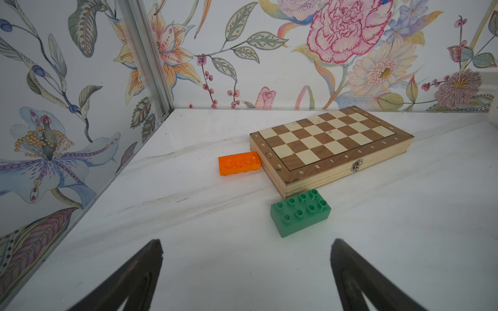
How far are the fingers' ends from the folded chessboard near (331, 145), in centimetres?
22.9
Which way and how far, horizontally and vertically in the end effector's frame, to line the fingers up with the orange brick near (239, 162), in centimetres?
left 0.8 and down 5.2
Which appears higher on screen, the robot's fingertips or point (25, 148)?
point (25, 148)
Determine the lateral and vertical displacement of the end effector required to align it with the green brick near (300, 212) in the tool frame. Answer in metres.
right 0.063 and down 0.061
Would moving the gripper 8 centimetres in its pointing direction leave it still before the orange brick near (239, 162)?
yep
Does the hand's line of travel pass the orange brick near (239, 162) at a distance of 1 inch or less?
nope
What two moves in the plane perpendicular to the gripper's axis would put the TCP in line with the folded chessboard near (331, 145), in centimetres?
right 13.5 and down 2.6
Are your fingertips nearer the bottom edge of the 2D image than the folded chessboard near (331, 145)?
yep
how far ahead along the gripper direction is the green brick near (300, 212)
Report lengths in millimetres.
87
